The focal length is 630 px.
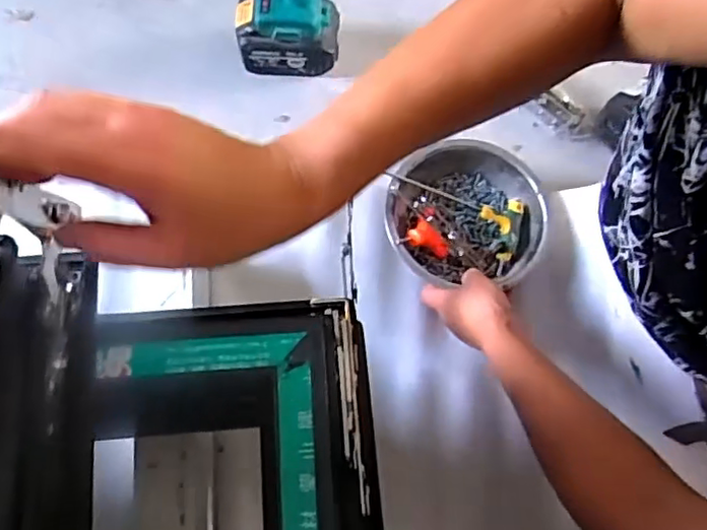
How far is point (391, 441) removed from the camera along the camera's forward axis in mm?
667

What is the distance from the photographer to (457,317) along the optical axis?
0.62 m

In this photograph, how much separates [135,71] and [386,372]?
1.608 feet

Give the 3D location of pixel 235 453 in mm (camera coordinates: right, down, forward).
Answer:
(-126, 201, 667)

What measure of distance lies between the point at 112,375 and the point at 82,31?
2.042 feet

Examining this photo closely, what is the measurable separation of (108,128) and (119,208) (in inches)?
1.63

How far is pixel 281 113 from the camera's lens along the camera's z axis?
2.614 ft

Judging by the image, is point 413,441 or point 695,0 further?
point 413,441

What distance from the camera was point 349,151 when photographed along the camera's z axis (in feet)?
1.02

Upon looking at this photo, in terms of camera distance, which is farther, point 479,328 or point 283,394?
point 479,328

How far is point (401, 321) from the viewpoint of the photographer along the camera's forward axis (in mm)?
700

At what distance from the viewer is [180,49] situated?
2.678ft

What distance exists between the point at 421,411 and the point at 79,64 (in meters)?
0.61

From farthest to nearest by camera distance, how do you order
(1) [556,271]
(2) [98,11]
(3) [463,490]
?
(2) [98,11], (1) [556,271], (3) [463,490]

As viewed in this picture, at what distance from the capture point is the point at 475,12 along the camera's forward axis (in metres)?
0.33

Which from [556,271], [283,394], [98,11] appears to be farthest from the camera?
[98,11]

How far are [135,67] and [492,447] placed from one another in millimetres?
628

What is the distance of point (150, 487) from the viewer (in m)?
0.55

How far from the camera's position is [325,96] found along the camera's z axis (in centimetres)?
80.6

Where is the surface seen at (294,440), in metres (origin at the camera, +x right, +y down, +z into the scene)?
(-0.036, 0.106, 0.377)

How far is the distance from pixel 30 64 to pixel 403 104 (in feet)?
2.24

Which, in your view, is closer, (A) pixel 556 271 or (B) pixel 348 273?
(B) pixel 348 273

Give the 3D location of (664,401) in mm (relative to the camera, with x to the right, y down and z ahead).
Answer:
(307, 135, 618)
